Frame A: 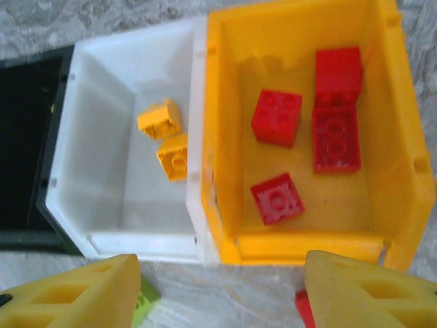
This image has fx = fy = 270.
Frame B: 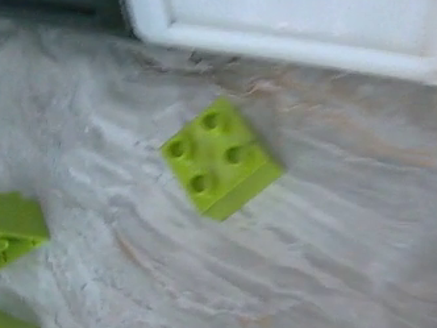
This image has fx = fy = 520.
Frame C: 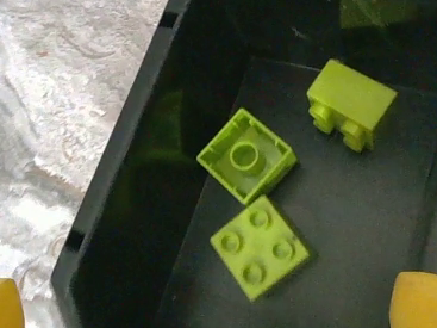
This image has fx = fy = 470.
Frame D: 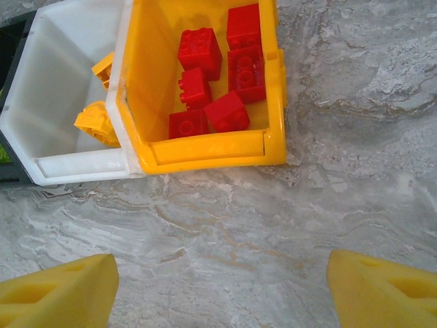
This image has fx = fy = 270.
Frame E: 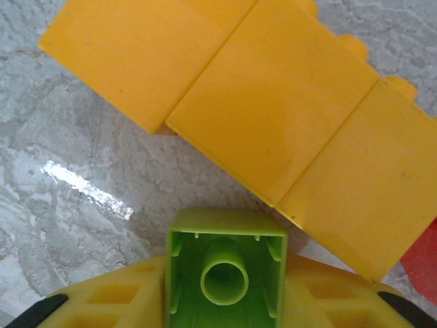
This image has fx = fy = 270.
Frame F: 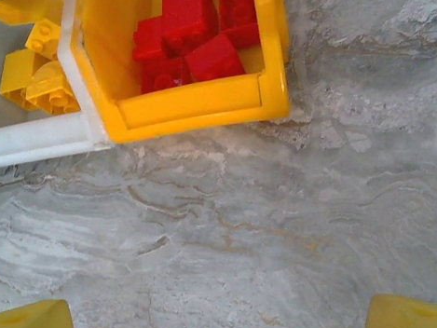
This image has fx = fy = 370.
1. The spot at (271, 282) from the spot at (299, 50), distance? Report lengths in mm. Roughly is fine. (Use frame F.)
159 mm
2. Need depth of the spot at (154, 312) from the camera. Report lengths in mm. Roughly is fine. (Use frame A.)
232 mm
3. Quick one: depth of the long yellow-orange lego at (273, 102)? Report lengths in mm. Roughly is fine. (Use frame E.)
59 mm
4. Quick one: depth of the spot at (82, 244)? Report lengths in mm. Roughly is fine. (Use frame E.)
93 mm
